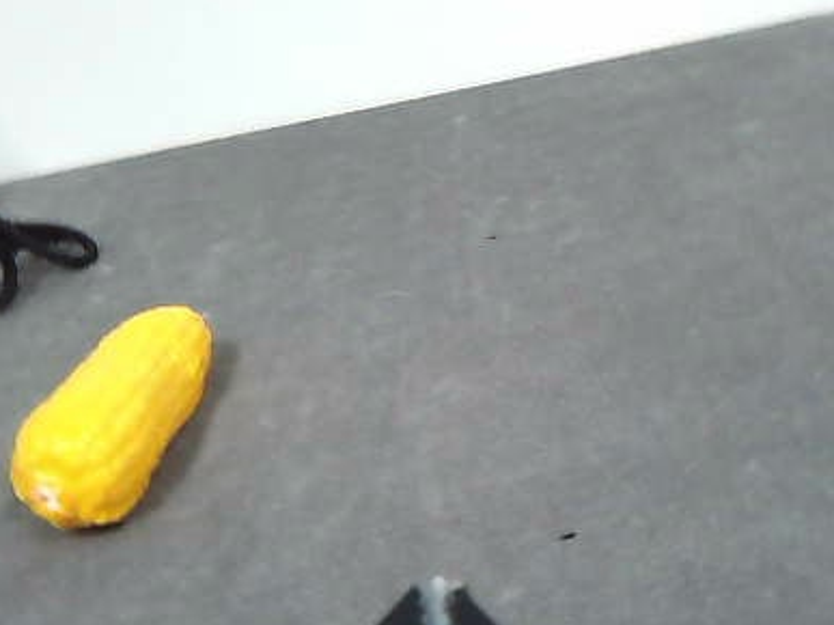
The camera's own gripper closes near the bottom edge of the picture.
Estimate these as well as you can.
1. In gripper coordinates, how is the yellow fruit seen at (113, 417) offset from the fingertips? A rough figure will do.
0.12 m left / 0.06 m down / 0.22 m forward
